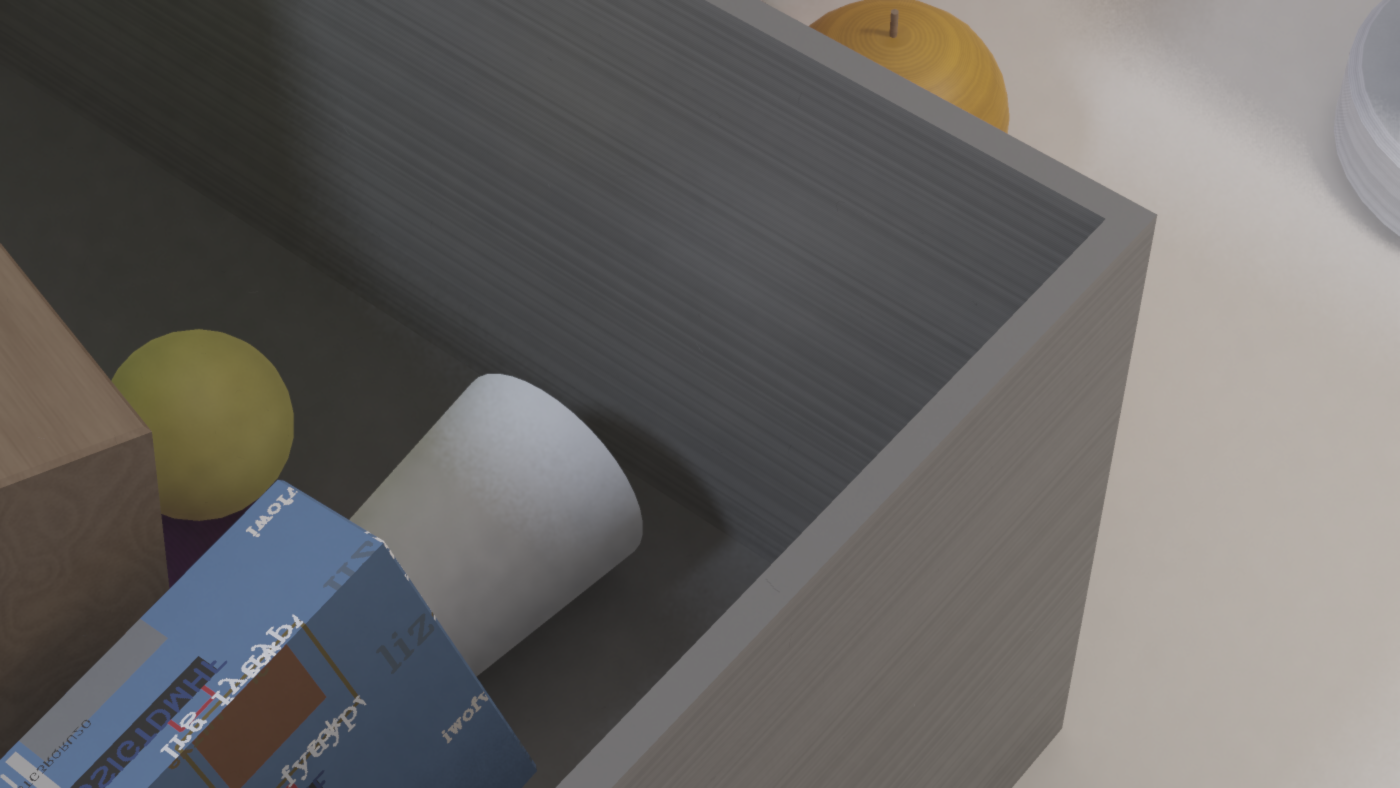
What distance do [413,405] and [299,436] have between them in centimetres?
3.8

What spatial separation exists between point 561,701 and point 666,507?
3.04 inches

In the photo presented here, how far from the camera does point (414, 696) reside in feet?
1.880

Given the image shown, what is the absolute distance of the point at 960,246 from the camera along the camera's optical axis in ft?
2.094

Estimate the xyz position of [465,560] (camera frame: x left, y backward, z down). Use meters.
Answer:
(0.065, -0.730, 0.046)

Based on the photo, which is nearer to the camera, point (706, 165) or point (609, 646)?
point (706, 165)

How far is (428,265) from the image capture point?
826 mm

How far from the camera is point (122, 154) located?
3.001 feet

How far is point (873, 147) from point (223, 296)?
1.022 ft

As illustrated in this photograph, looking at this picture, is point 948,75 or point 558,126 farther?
point 948,75

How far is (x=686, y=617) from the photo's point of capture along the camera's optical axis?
79.0cm

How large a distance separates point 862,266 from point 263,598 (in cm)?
19.5

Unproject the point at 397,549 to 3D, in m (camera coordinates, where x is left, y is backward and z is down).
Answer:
(0.084, -0.728, 0.043)

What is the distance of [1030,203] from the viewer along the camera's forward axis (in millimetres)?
610

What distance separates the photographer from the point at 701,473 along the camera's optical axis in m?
0.795

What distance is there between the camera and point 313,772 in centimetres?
55.9

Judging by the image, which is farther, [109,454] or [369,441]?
[369,441]
